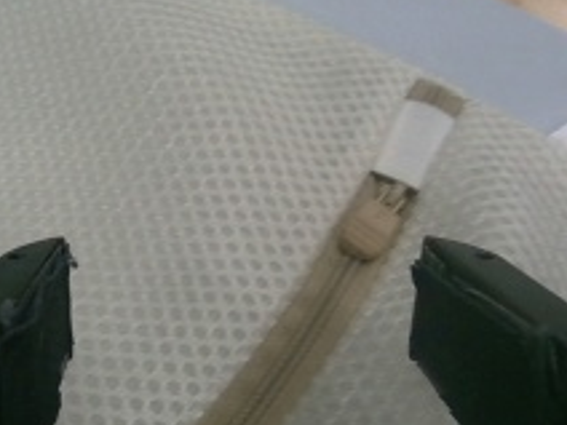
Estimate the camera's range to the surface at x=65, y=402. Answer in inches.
around 4.3 in

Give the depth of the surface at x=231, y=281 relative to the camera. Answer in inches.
around 5.1 in

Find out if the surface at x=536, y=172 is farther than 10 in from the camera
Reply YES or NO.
NO

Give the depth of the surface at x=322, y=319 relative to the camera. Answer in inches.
around 5.1 in

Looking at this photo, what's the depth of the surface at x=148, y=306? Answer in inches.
around 4.9 in

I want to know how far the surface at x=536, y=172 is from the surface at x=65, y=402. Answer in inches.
around 4.9 in

